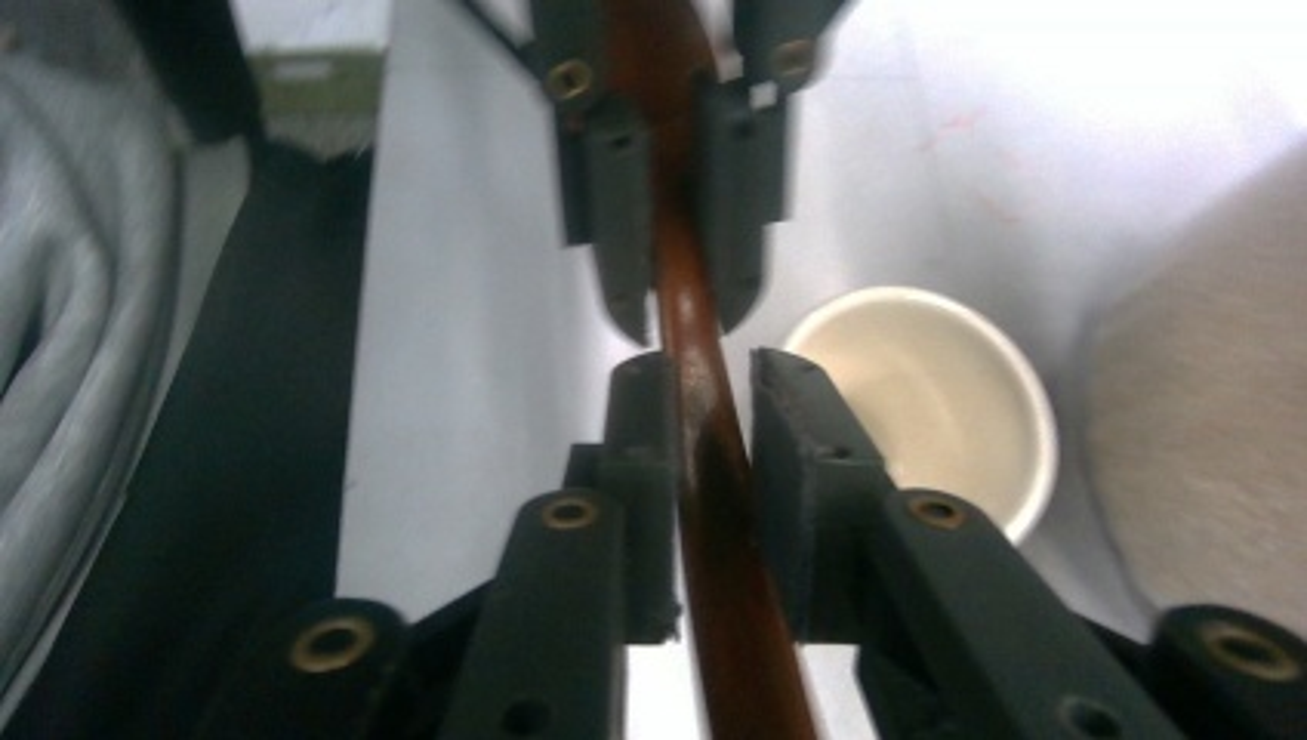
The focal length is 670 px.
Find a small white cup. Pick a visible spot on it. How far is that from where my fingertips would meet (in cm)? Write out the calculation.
Where the fingertips would meet: pixel (705, 408), depth: about 11.2 cm
Small white cup: pixel (938, 380), depth: about 16.6 cm
Ahead = object depth - fingertip depth = 16.6 - 11.2 = 5.4 cm
Right of the fingertips: about 6.2 cm
Down from the fingertips: about -0.4 cm
Straight-line distance = sqrt(ahead^2 + right^2 + down^2) = sqrt(5.4^2 + 6.2^2 + (-0.4)^2) = 8.2 cm
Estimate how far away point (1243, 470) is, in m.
0.14
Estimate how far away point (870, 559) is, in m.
0.07
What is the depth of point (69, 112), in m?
0.29
